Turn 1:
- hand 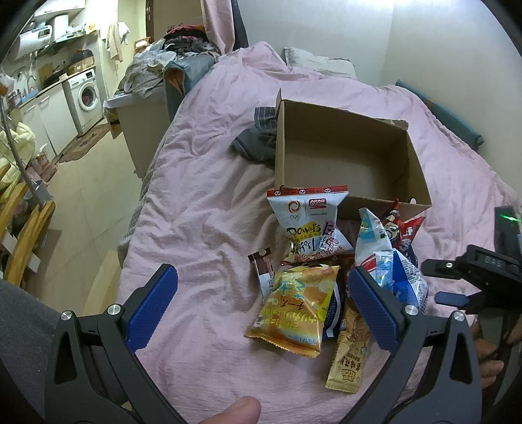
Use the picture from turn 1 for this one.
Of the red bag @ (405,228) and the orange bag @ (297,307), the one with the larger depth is the red bag.
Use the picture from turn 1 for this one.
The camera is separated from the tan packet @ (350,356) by 15.5 cm.
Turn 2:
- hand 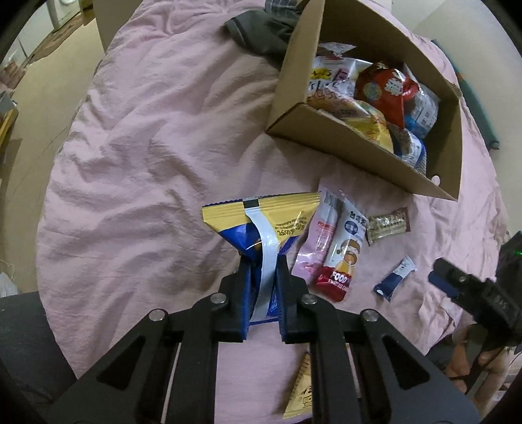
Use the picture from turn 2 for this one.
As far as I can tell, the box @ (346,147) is 17.1 cm from the camera.
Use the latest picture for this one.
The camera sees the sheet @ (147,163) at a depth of 15.3 cm.
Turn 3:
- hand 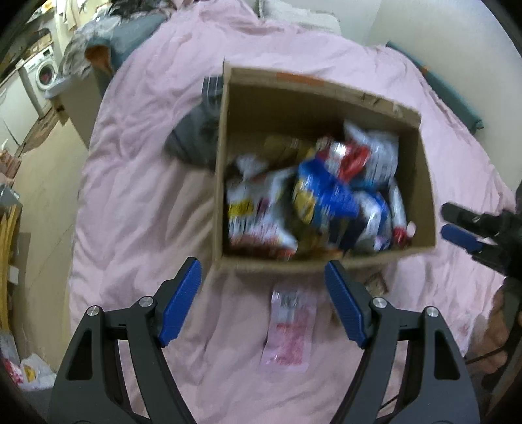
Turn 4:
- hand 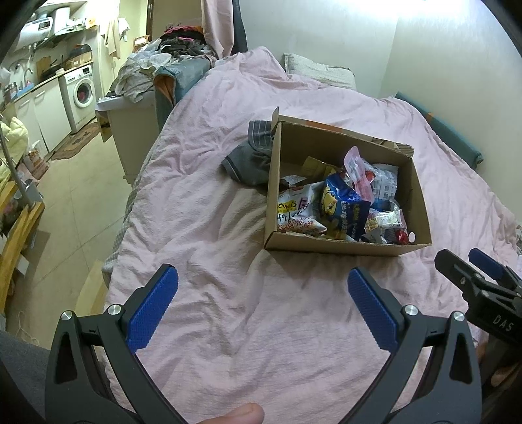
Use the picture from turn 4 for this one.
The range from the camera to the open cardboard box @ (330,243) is 23.8 cm.
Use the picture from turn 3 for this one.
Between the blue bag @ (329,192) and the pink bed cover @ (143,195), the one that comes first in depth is the blue bag.
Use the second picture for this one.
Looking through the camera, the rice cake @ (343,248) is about 18.2 cm away.
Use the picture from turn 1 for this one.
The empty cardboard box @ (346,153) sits 40.8 cm from the camera.
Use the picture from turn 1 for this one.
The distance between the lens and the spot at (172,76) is 42.1 cm.
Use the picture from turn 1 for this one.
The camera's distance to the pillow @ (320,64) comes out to 125.6 cm.
